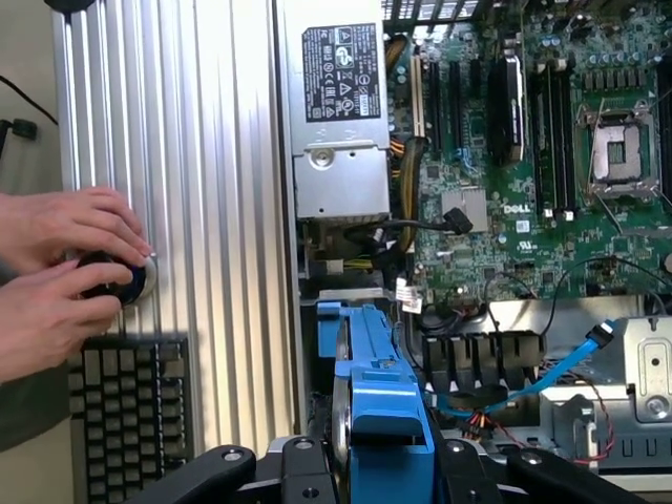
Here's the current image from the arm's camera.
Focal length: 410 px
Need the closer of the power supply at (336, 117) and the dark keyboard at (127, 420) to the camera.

power supply

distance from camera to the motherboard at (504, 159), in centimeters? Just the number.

36.8

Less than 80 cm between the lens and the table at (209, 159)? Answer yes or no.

Yes.

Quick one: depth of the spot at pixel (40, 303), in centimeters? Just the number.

34.3

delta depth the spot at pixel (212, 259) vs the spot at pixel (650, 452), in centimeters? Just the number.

12.3

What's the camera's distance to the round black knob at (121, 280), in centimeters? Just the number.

39.8

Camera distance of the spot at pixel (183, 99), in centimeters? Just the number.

46.0

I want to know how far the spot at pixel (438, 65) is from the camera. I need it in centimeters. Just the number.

41.5

